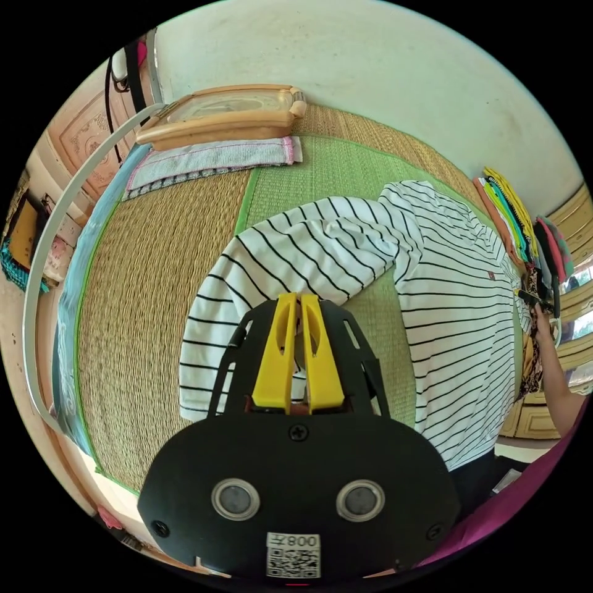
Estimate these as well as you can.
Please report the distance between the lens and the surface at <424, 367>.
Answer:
19.1cm.
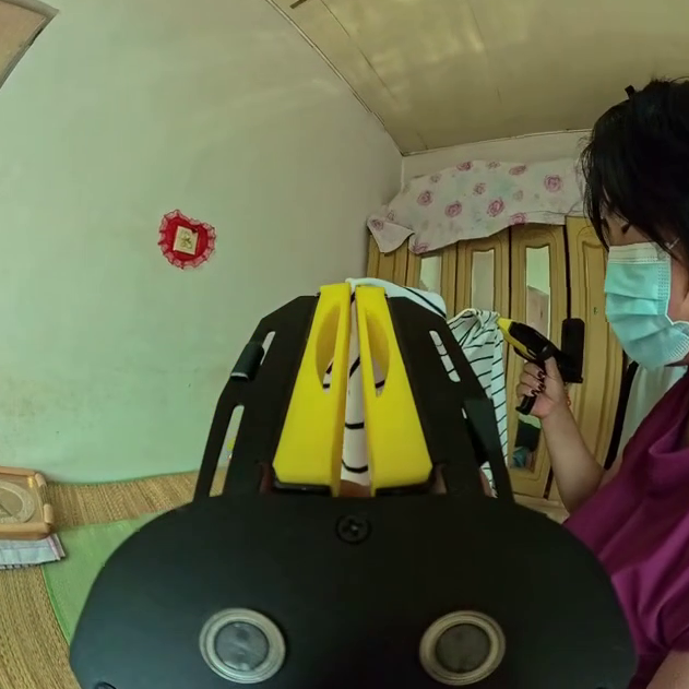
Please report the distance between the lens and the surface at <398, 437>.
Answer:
7.3cm.
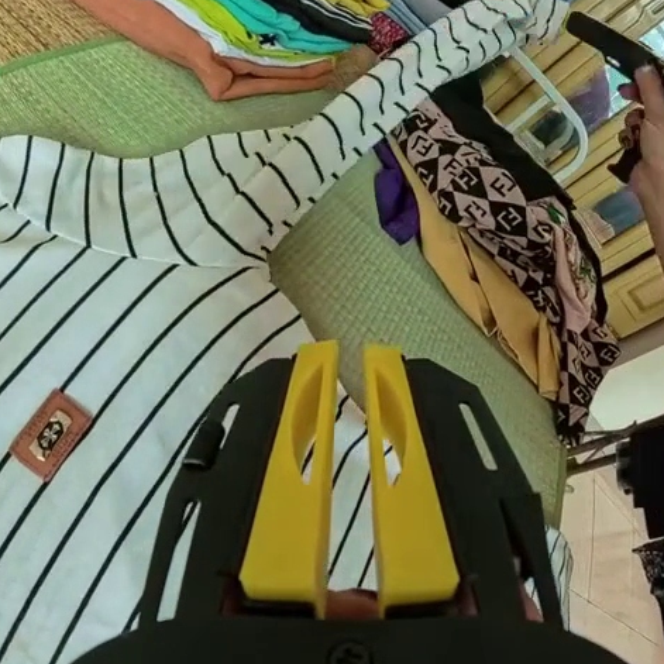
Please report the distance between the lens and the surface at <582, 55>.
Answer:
86.6cm.
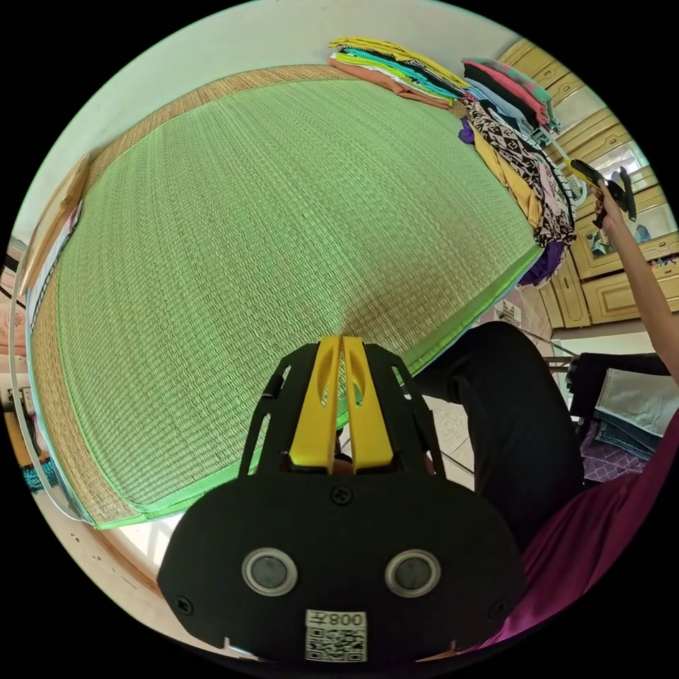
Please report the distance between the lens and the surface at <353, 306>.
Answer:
18.2cm.
